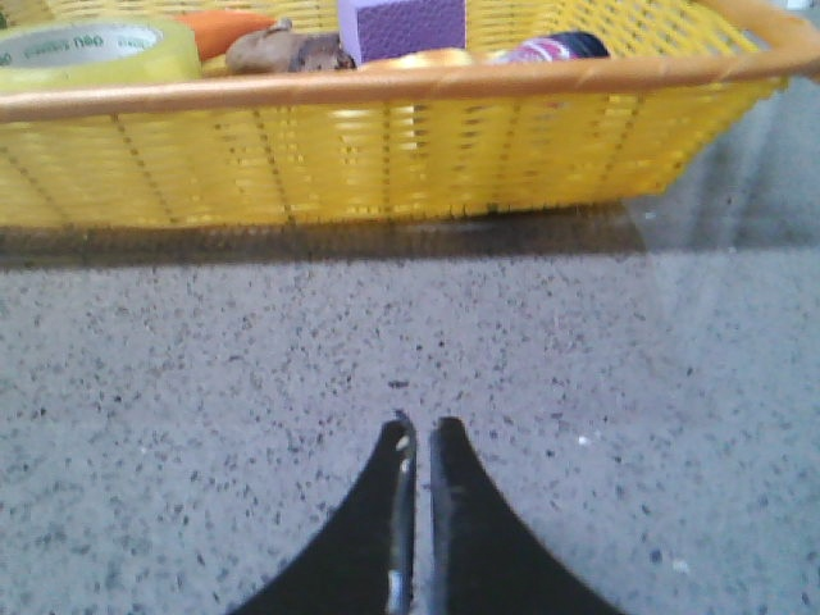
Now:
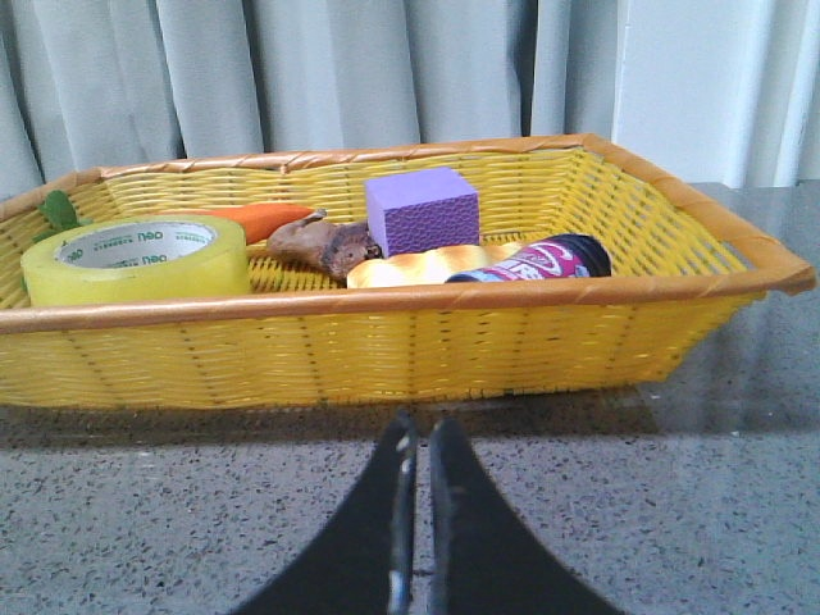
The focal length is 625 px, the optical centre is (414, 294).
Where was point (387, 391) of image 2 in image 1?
[361, 208]
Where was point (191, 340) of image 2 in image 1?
[133, 141]
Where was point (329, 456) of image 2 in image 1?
[299, 276]
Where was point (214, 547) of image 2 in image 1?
[175, 363]
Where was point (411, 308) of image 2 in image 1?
[383, 97]
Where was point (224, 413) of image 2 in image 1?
[184, 234]
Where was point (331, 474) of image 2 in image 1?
[301, 293]
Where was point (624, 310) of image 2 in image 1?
[628, 103]
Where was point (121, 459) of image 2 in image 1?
[71, 280]
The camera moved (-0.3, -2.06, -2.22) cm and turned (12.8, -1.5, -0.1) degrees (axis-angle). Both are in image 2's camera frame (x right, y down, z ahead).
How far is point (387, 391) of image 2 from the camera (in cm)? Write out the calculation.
Match in image 1: (361, 208)
Lens distortion: small
Corrected for the turn = (361, 208) rotated by (-12.8, 1.5, 0.1) degrees = (378, 348)
Shift in y = 348 - 391 = -43 px
Pixels from centre = 348 - 294 = 54 px
Depth = (focal length * move down - pixels from centre * move ahead) / shift = (625 * (-2.06) - 54 * (-2.22)) / (-43) = (-1287.5 - (-119.88)) / (-43) = -1167.62 / (-43) = 27.2 cm
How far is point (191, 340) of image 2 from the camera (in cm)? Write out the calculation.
Match in image 1: (133, 141)
Lens distortion: small
Corrected for the turn = (133, 141) rotated by (-12.8, 1.5, 0.1) degrees = (160, 284)
Shift in y = 284 - 340 = -56 px
Pixels from centre = 284 - 294 = -10 px
Depth = (focal length * move down - pixels from centre * move ahead) / shift = (625 * (-2.06) - (-10) * (-2.22)) / (-56) = (-1287.5 - 22.2) / (-56) = -1309.7 / (-56) = 23.4 cm
